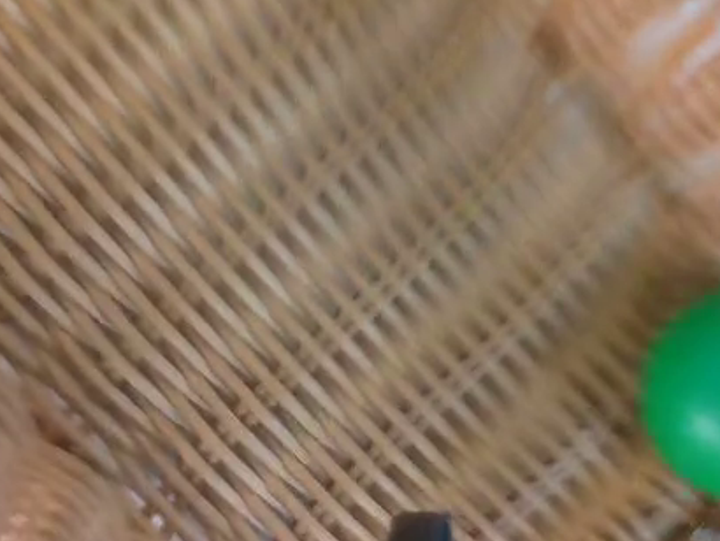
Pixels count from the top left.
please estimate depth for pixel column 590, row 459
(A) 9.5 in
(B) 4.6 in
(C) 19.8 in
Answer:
A
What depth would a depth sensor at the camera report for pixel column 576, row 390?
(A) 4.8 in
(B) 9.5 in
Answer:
B
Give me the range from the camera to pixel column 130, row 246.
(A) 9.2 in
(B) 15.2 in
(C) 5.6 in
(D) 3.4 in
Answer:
A
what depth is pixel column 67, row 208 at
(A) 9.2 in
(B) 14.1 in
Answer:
A
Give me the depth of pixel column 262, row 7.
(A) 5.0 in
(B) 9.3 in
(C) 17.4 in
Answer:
B
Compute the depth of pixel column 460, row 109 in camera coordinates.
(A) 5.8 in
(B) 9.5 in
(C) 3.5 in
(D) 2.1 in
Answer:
B
